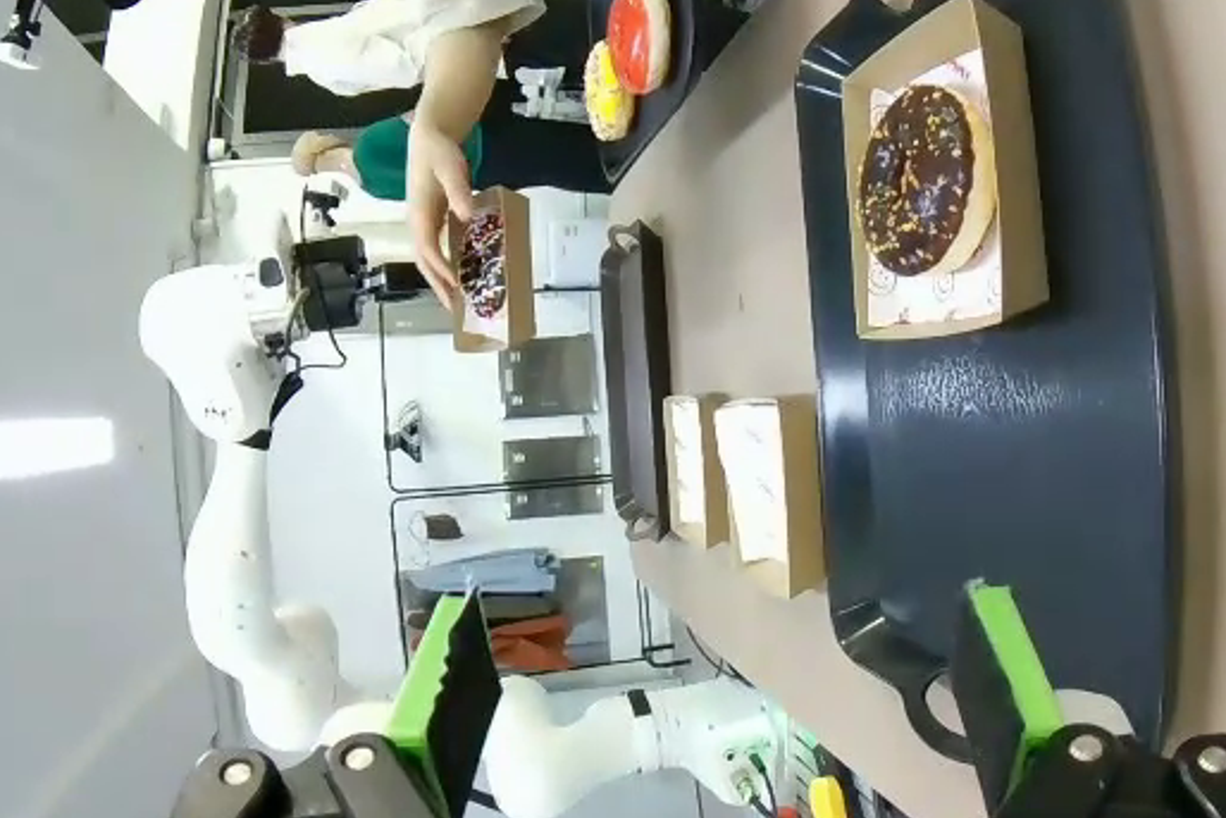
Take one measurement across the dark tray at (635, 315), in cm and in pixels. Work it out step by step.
Real span ~ 39.4 cm
Edge pixels: (629, 225), (647, 537)
Apparent span = sqrt((647 - 629)**2 + (537 - 225)**2) = 313 px
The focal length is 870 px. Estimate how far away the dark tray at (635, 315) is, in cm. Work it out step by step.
Distance from the camera = focal length * real span / apparent span = 870 * 39.4 / 313 = 109.5 cm
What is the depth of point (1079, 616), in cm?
33.7
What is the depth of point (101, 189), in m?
2.782
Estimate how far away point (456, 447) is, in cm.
418.3
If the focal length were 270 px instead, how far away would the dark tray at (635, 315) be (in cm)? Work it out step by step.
Distance from the camera = focal length * real span / apparent span = 270 * 39.4 / 313 = 34.0 cm
